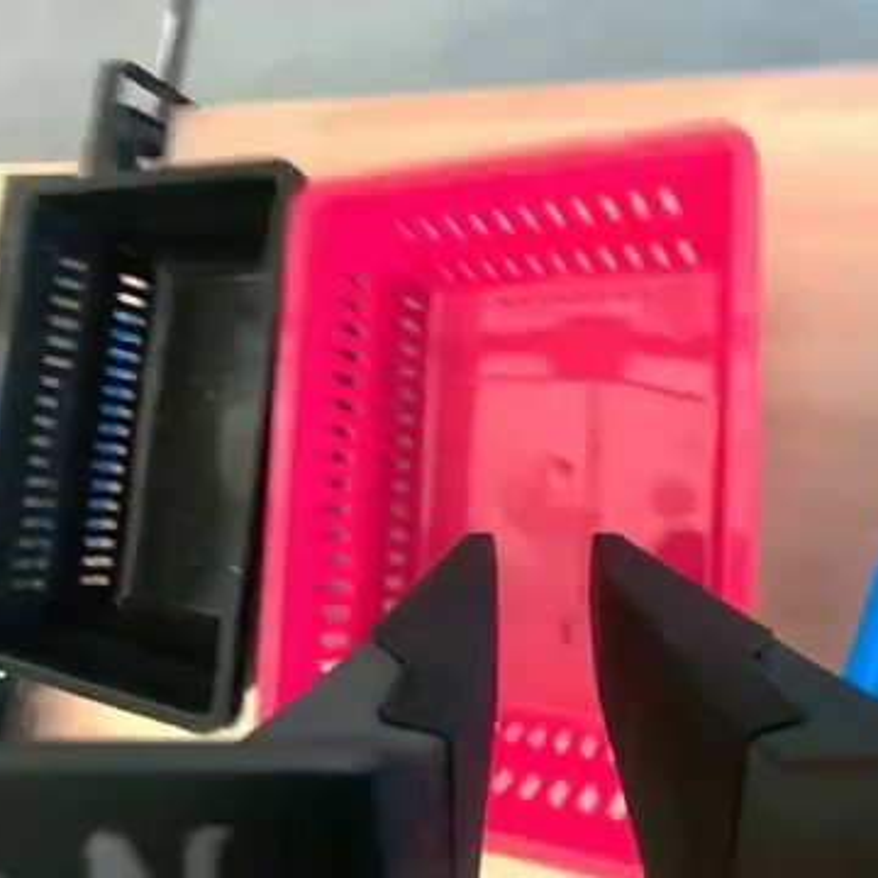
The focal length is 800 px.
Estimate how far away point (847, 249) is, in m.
0.208
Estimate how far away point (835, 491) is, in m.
0.202
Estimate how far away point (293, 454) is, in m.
0.192
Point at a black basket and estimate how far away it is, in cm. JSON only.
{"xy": [135, 318], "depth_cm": 29.1}
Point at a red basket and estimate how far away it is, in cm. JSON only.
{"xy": [520, 398], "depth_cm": 22.3}
